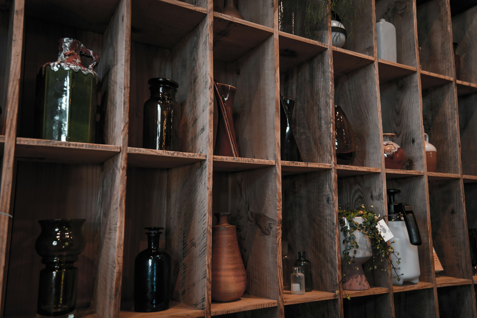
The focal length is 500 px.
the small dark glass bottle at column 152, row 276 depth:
4 feet
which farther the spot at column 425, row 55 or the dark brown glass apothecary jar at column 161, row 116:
the spot at column 425, row 55
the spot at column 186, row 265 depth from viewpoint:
4 feet
